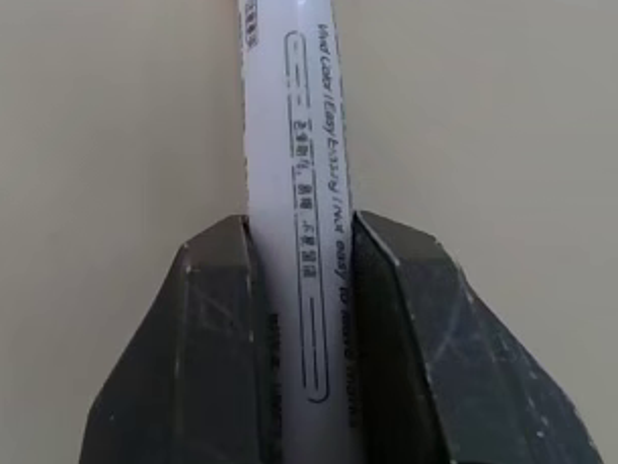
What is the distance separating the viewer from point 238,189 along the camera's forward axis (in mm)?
102

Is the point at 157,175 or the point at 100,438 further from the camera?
the point at 157,175

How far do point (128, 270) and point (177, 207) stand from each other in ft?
0.03

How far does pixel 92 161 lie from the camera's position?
0.337 ft

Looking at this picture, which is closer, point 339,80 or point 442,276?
point 442,276

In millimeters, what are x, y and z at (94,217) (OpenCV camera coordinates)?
(-27, -2, 99)

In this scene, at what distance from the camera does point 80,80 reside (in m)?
0.11

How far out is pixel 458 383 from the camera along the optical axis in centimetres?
6.8

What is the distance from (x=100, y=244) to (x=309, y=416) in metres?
0.03

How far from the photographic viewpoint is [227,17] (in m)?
0.11

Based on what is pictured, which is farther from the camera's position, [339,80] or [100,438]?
[339,80]

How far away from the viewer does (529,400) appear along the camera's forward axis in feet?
0.22

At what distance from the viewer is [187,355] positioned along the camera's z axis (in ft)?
0.23

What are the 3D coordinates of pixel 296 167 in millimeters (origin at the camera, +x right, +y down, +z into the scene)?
(-2, -8, 93)

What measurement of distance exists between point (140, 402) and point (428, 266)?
3.1cm

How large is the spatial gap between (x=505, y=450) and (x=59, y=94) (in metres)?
0.07

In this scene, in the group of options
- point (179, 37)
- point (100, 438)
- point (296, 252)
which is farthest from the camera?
point (179, 37)

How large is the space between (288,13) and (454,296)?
46 mm

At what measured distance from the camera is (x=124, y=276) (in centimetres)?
9.5

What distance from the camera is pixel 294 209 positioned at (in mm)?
91

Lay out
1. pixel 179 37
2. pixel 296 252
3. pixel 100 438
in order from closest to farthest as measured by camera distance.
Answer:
pixel 100 438
pixel 296 252
pixel 179 37

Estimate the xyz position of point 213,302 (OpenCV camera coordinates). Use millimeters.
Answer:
(-9, 7, 75)
